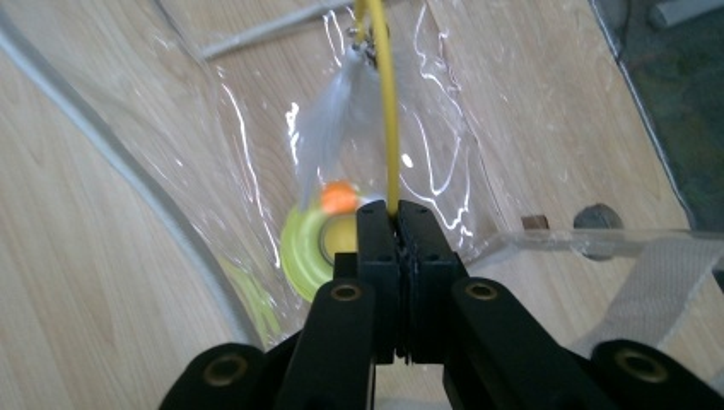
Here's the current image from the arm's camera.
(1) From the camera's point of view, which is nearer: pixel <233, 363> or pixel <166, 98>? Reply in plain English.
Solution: Of pixel <166, 98> and pixel <233, 363>, the one nearer the lens is pixel <233, 363>.
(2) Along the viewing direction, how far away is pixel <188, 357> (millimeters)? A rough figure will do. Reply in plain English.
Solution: The z-distance from the camera to pixel <188, 357> is 278 mm.
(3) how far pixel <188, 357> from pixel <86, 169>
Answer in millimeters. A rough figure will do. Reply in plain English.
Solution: Measured point to point, pixel <188, 357> and pixel <86, 169> are 162 mm apart.
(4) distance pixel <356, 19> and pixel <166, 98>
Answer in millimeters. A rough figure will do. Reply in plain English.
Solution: From pixel <356, 19> to pixel <166, 98> it is 163 mm.
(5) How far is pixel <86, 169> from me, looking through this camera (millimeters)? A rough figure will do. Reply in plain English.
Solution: The distance from the camera to pixel <86, 169> is 278 mm.
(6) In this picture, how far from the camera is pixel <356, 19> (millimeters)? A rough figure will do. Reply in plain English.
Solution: Along the camera's viewing axis, pixel <356, 19> is 298 mm out.
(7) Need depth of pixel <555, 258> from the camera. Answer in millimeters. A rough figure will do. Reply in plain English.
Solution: The z-distance from the camera to pixel <555, 258> is 315 mm.
